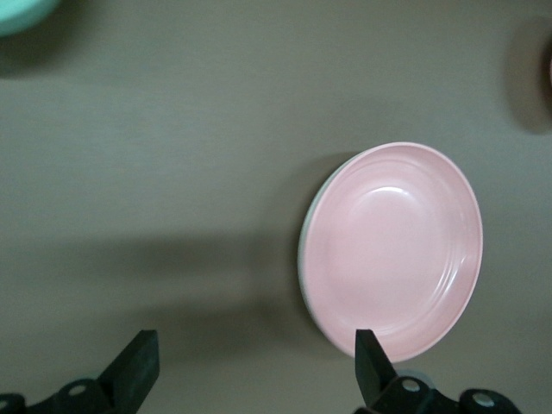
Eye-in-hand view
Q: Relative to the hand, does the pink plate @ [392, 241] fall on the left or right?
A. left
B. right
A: B.
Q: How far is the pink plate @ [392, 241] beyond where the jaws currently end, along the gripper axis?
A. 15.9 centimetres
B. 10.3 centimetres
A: A.
